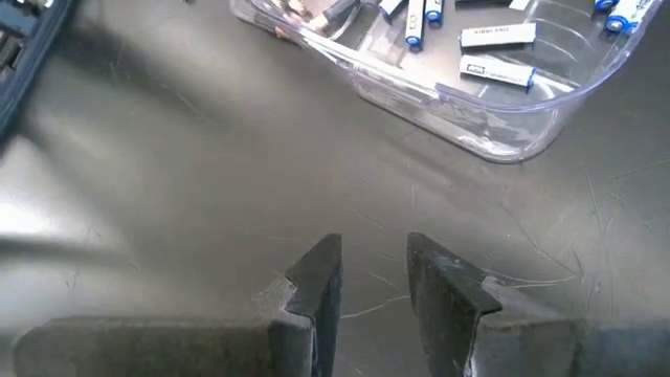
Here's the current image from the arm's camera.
Question: In the wrist view, how should the gripper be shifted to sit in line with the white battery at 485,67?
Answer: Right: 78 mm, then up: 54 mm.

Question: What's the camera's distance to the white battery at 485,67?
Answer: 209 mm.

